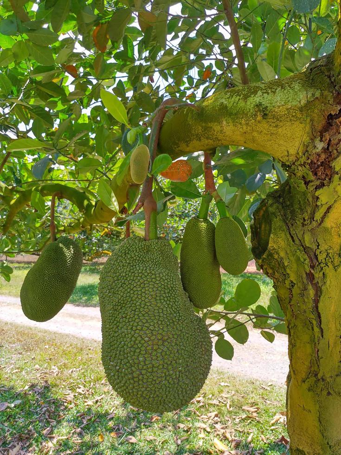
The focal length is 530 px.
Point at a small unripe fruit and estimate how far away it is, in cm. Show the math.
Pixel: (139, 164)
Opposite edges: (138, 183), (142, 144)
Span in the image = √((142 − 138)² + (183 − 144)²) = 39 px
Actual span ≈ 9.7 cm
Depth = focal length × actual span ÷ span in the image = 530 × 9.7 ÷ 39 = 131.8 cm
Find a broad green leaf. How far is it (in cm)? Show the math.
Pixel: (25, 144)
Opposite edges: (7, 146), (47, 144)
Span in the image = √((47 − 7)² + (146 − 144)²) = 40 px
Actual span ≈ 12.1 cm
Depth = focal length × actual span ÷ span in the image = 530 × 12.1 ÷ 40 = 160.3 cm
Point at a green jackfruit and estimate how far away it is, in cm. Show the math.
Pixel: (151, 328)
Opposite edges: (130, 238), (168, 409)
Span in the image = √((168 − 130)² + (409 − 238)²) = 175 px
Actual span ≈ 49.9 cm
Depth = focal length × actual span ÷ span in the image = 530 × 49.9 ÷ 175 = 151.1 cm
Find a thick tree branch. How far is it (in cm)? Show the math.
Pixel: (257, 116)
Opposite edges: (158, 141), (332, 97)
Span in the image = √((332 − 158)² + (141 − 97)²) = 179 px
Actual span ≈ 43.0 cm
Depth = focal length × actual span ÷ span in the image = 530 × 43.0 ÷ 179 = 127.3 cm
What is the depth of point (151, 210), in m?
1.539
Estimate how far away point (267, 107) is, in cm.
124.6
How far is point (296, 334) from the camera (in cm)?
132.2
